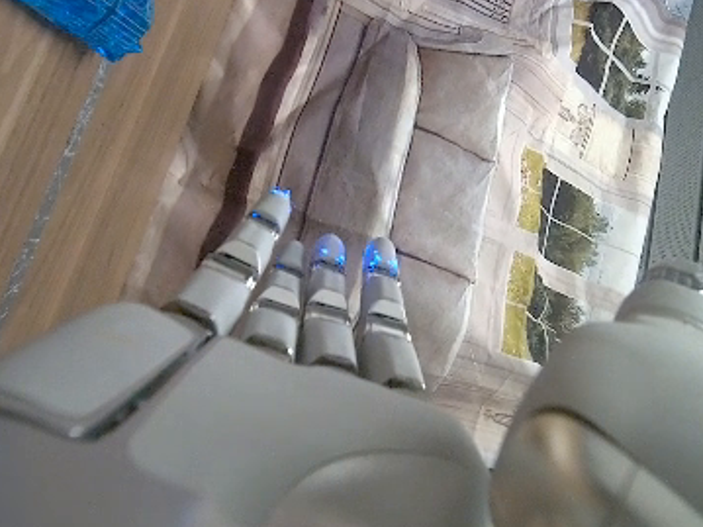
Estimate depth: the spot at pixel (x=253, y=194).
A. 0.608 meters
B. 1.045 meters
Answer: A.
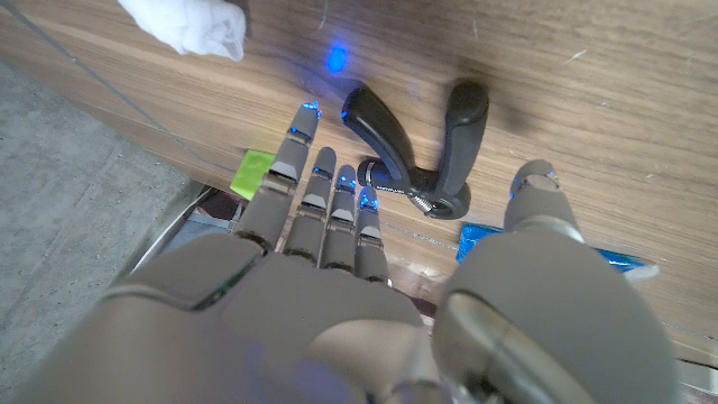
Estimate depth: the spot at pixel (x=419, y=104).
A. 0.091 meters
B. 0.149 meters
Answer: B.
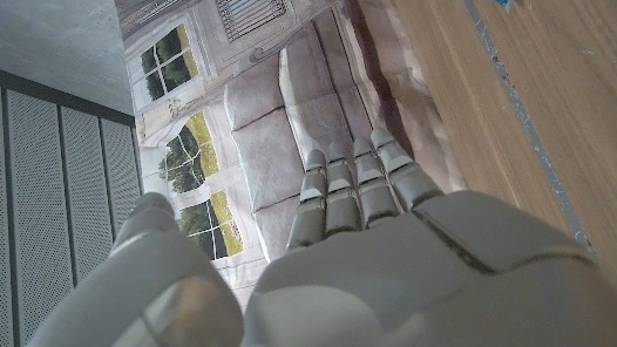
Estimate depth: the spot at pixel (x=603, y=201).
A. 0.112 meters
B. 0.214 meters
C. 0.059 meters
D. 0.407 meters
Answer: B.
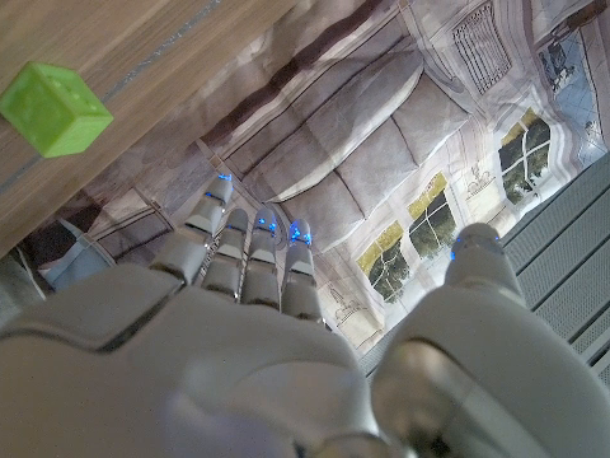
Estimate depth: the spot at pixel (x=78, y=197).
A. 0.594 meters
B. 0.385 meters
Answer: A.
